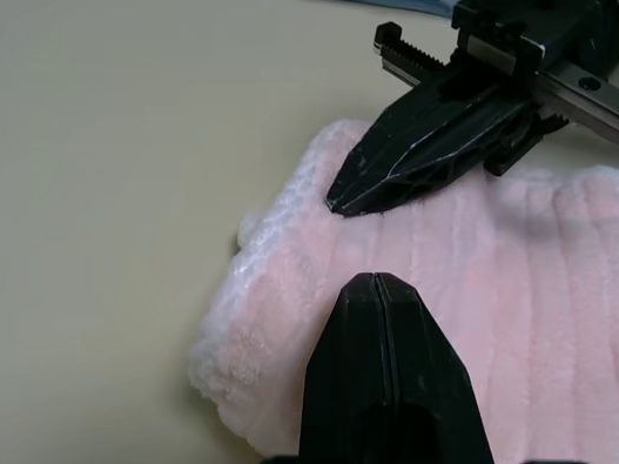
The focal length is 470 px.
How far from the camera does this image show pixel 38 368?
169mm

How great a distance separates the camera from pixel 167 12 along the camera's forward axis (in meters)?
0.346

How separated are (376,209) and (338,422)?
102mm

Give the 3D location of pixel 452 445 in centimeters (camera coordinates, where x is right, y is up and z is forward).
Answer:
(2.2, -3.2, 6.8)

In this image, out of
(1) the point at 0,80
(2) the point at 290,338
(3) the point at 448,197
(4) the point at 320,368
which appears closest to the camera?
(4) the point at 320,368

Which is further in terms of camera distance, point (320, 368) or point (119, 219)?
point (119, 219)

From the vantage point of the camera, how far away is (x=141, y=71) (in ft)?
0.965

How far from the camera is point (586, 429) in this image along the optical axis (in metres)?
0.134

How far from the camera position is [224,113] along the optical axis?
0.274 meters

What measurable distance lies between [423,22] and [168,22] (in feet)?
0.665

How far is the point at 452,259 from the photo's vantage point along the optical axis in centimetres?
16.3

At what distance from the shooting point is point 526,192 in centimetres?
18.5

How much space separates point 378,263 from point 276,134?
0.138 metres

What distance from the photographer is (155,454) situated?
153 millimetres

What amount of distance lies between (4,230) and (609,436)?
0.798 feet

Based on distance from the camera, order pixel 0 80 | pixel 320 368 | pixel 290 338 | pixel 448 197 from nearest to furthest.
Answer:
pixel 320 368 → pixel 290 338 → pixel 448 197 → pixel 0 80

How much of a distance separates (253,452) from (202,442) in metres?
0.017

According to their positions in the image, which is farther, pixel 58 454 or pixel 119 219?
pixel 119 219

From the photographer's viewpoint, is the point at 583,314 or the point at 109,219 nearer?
the point at 583,314

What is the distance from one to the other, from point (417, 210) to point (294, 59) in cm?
18.9

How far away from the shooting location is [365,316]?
97mm

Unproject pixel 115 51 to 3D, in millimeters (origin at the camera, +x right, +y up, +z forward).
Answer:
(-125, 117, 307)

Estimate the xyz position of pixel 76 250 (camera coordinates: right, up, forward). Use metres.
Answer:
(-0.100, -0.008, 0.203)
